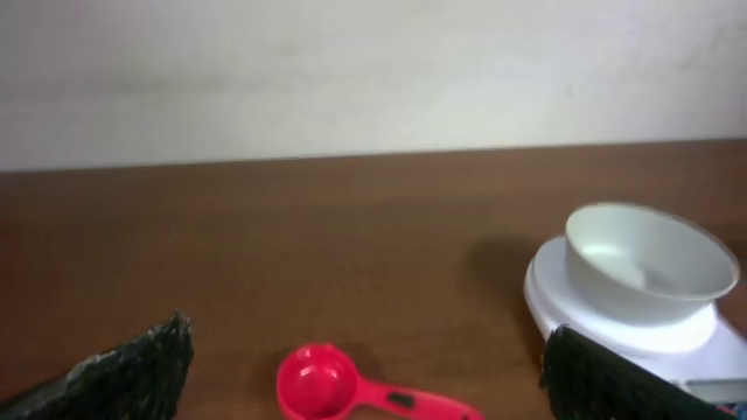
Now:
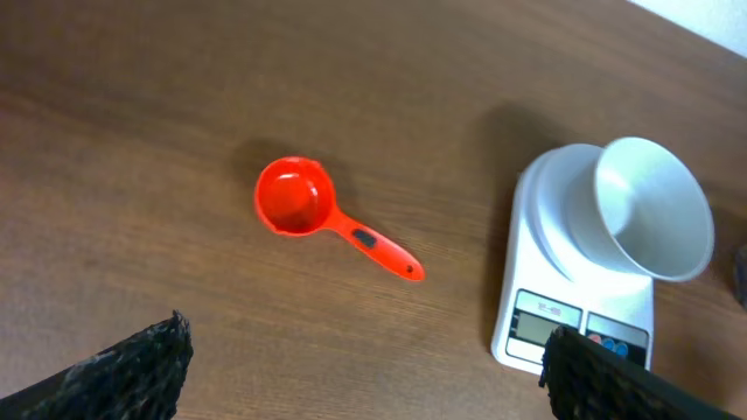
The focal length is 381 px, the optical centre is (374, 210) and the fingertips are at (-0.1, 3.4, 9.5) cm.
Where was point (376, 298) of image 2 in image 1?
out of view
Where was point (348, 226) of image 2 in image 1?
[379, 393]
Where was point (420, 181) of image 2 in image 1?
[434, 330]
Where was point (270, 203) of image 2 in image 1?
[295, 403]
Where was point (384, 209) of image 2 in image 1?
[411, 369]
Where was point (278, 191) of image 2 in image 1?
[300, 389]
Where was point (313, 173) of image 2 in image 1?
[327, 357]
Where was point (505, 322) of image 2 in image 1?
out of view
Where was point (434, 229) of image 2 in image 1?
[470, 368]
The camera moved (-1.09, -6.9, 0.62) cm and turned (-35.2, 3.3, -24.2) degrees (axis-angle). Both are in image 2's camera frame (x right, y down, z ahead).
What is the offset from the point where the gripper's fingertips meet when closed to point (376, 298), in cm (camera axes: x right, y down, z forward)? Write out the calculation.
Match in image 1: out of view, so can't triangulate
Depth by eye: about 30.1 cm
Right of the camera = (x - centre x) * depth / focal length = (376 - 374) * 30.1 / 381 = 0.2 cm
Down from the camera = (y - centre y) * depth / focal length = (298 - 210) * 30.1 / 381 = 7.0 cm
From the fingertips = (right, down, depth) - fingertips = (0.2, 7.0, 30.1) - (-0.1, 3.4, 9.5) = (0.3, 3.6, 20.6) cm
Would closing now pinch that exact spot? no
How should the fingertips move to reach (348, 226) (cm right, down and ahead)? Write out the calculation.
Match in image 1: (379, 393)
Lens distortion: small
Without the rotation = (379, 393) rotated by (35.2, -3.3, 24.2) degrees = (336, 135)
Parallax in y = 135 - 226 = -91 px
Pixels from centre = 135 - 210 = -75 px
Depth = (focal length * move down - pixels from centre * move ahead) / parallax = (381 * (-6.9) - (-75) * 0.62) / (-91) = (-2628.9 - (-46.5)) / (-91) = -2582.4 / (-91) = 28.4 cm
Right of the camera = (x - centre x) * depth / focal length = (348 - 374) * 28.4 / 381 = -1.9 cm
Down from the camera = (y - centre y) * depth / focal length = (226 - 210) * 28.4 / 381 = 1.2 cm
From the fingertips = (right, down, depth) - fingertips = (-1.9, 1.2, 28.4) - (-0.1, 3.4, 9.5) = (-1.8, -2.2, 18.9) cm
Would closing now pinch that exact spot? no
